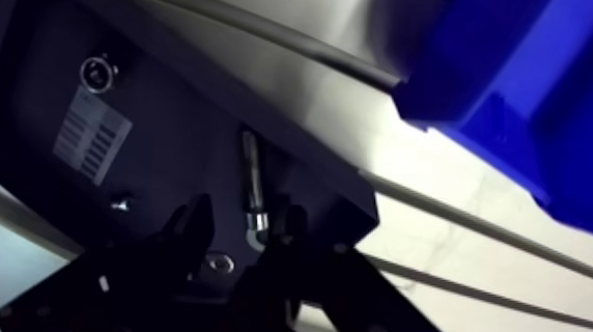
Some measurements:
the surface at (580, 30) / the surface at (496, 17) distance ... 8.9 cm
farther-by the surface at (293, 164) vs the surface at (496, 17) ... 8.8 cm
the surface at (430, 151)-the surface at (554, 186) closer to camera ... the surface at (554, 186)
the surface at (430, 151) / the surface at (293, 164) distance ... 6.8 cm
depth reading for the surface at (580, 30) ... 14.8 cm
the surface at (554, 156) depth value ... 16.7 cm
